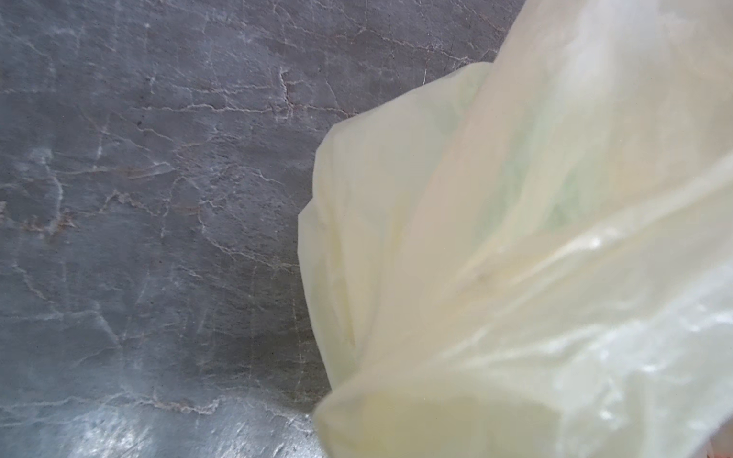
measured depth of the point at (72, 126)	12 centimetres.
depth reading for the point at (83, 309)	12 centimetres.
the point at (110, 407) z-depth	12 centimetres.
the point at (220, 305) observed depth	14 centimetres.
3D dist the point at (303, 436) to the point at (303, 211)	9 centimetres.
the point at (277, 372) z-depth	14 centimetres.
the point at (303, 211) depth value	15 centimetres.
